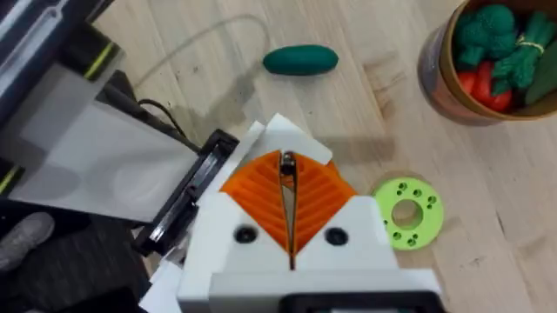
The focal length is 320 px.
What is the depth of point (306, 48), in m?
0.375
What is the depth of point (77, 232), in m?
1.418
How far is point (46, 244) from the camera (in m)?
1.425
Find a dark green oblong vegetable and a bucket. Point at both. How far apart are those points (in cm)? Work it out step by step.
Dark green oblong vegetable: at (305, 60), depth ≈ 37.3 cm
Bucket: at (453, 103), depth ≈ 33.5 cm
Offset in the image plane ≈ 16.4 cm
Depth offset = 37.3 − 33.5 = 3.8 cm
Straight-line distance = √(offset in the image plane² + depth offset²) = √(16.4² + 3.8²) = 16.8 cm
